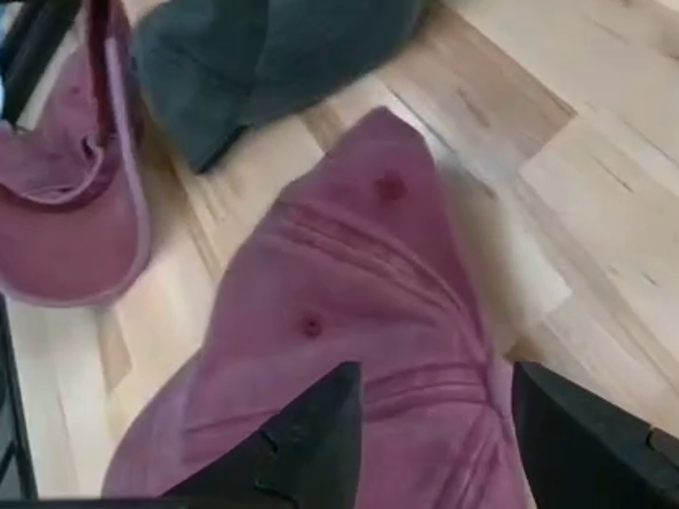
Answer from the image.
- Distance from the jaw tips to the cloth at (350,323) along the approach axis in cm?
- Approximately 5.6 centimetres.
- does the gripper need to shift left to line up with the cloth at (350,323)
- Yes.
